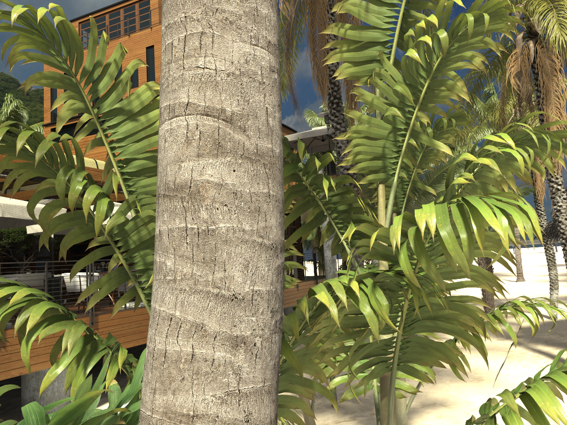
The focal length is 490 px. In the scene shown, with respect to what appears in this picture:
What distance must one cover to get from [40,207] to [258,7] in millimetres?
7534

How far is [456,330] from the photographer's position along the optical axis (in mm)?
2768

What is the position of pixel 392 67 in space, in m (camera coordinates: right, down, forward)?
(0.72, -0.90, 3.23)

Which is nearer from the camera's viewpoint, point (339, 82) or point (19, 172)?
point (19, 172)

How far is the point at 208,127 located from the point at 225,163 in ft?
0.39

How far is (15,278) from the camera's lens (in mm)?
8498

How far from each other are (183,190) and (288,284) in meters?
3.94

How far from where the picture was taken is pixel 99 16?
3322 centimetres

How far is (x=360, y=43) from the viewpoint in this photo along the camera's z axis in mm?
3422

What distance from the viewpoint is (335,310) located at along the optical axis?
2.21m

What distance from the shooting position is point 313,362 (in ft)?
9.86

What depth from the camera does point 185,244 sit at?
136 centimetres

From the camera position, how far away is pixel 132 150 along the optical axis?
112 inches

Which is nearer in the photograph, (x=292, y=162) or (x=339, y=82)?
(x=292, y=162)

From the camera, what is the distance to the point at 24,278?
40.5 ft

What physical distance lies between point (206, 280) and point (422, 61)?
8.10ft

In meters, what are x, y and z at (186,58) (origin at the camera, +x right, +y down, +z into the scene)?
(-0.29, -0.43, 1.45)

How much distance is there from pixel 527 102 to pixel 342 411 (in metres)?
8.55

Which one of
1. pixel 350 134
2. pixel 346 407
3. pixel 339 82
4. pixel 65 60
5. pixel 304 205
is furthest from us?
pixel 339 82

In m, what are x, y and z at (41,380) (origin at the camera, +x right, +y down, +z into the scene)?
(-4.20, 3.08, 8.53)

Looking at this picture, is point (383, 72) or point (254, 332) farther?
point (383, 72)

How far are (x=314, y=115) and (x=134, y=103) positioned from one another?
3668 cm

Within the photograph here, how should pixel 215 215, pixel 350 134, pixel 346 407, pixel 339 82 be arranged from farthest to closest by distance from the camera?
pixel 339 82, pixel 346 407, pixel 350 134, pixel 215 215
